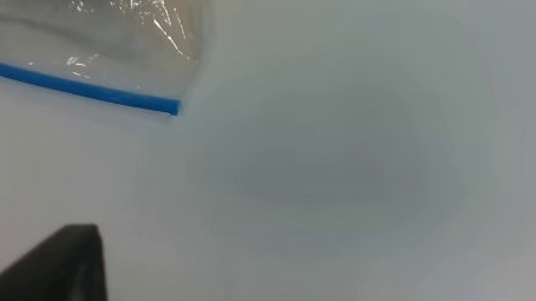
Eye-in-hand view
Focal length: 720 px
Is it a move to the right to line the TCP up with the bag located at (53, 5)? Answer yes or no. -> No
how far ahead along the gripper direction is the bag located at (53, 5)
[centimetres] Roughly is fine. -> 39
